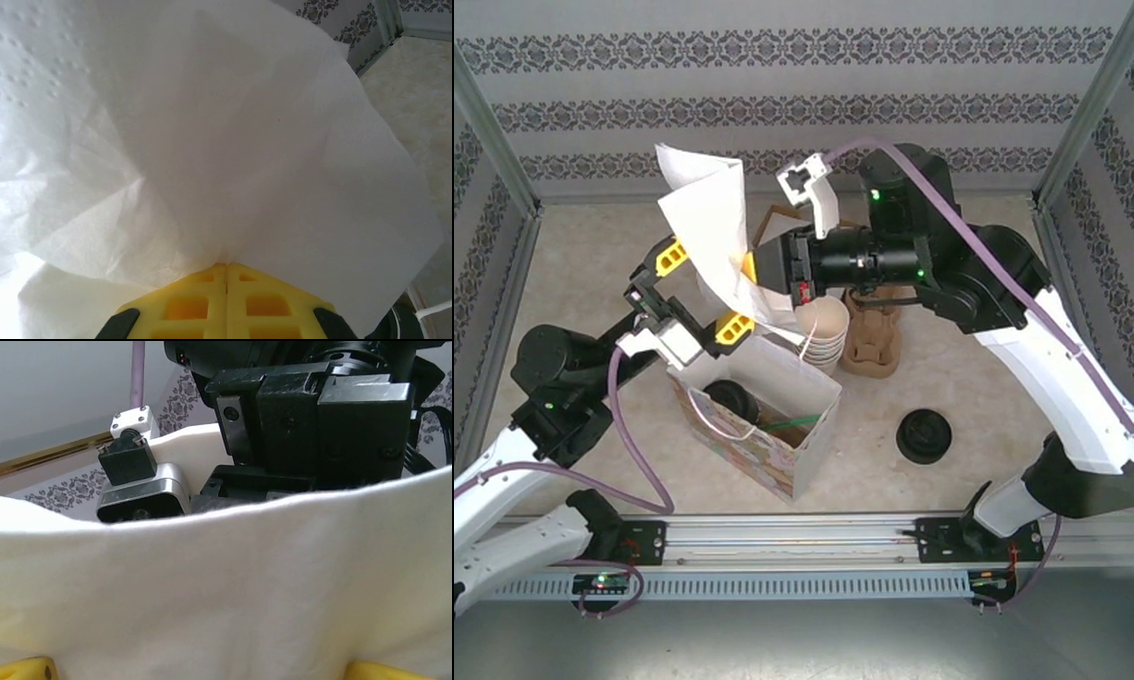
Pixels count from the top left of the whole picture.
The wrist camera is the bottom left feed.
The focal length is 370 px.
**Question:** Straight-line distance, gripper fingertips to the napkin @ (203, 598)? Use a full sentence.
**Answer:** Distance from the claw tips to the napkin @ (203, 598) is estimated at 26 mm.

